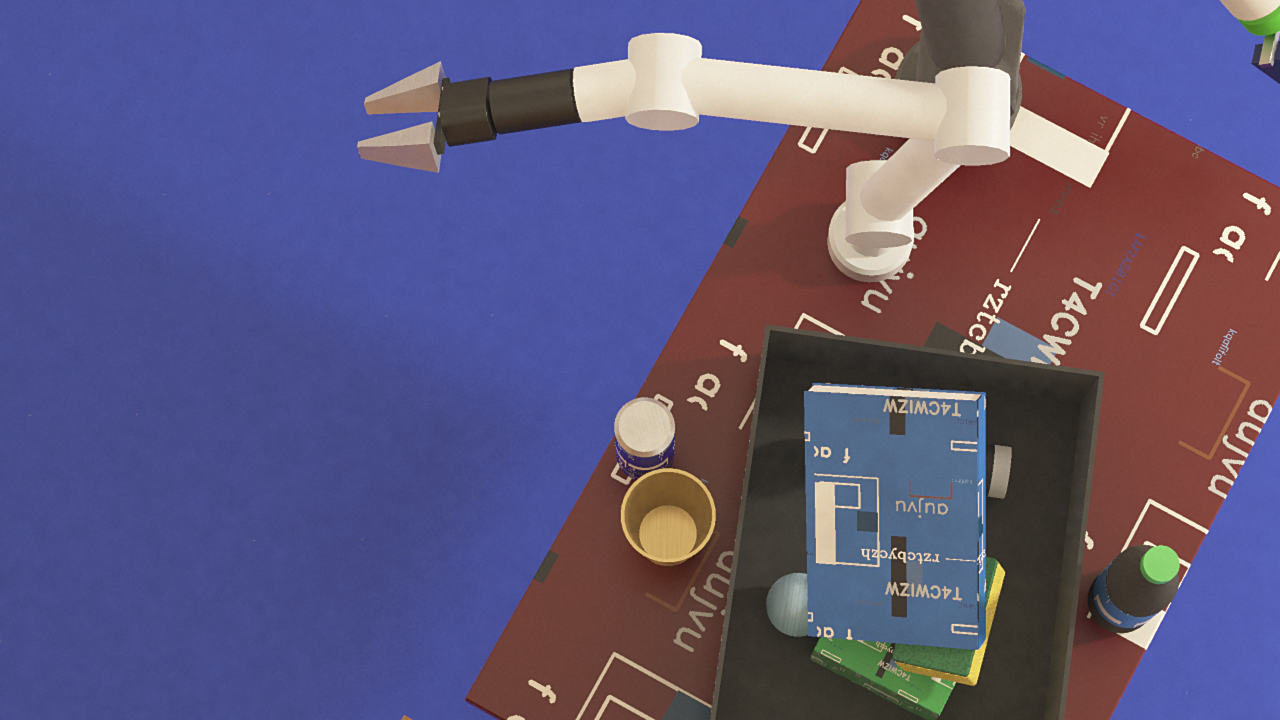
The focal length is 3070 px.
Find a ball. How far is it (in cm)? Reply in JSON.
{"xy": [789, 604], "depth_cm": 271.0}
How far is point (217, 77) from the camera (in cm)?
354.3
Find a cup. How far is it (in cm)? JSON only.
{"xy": [668, 516], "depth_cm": 278.2}
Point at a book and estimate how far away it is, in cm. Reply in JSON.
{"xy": [896, 514], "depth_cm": 261.4}
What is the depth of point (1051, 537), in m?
2.78
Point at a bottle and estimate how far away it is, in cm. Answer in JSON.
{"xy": [1134, 588], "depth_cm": 259.8}
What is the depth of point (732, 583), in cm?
265.2
